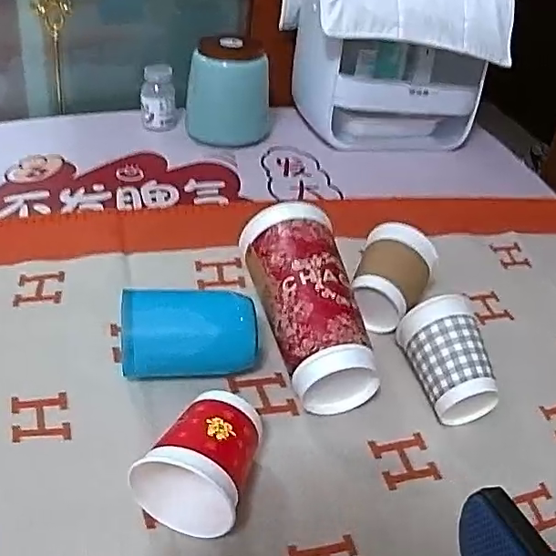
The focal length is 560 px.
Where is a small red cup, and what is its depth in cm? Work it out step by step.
Position in the image: (187, 482)
Opposite edges: (159, 521), (258, 415)
Size in pixels = sqrt((258 - 159)**2 + (521 - 415)**2) = 145 px
True size ~ 9.7 cm
Depth = focal length * true size / size in pixels = 560 * 9.7 / 145 = 37.5 cm
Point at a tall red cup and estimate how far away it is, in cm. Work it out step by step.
Position in the image: (289, 248)
Opposite edges: (269, 321), (352, 293)
Size in pixels = sqrt((352 - 269)**2 + (321 - 293)**2) = 88 px
True size ~ 6.9 cm
Depth = focal length * true size / size in pixels = 560 * 6.9 / 88 = 43.9 cm
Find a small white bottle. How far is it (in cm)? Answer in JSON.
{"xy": [157, 96], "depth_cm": 73.3}
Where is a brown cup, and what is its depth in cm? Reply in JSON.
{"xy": [400, 261], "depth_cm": 48.2}
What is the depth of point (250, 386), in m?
0.449
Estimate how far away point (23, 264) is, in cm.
54.2
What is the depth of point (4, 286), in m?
0.519
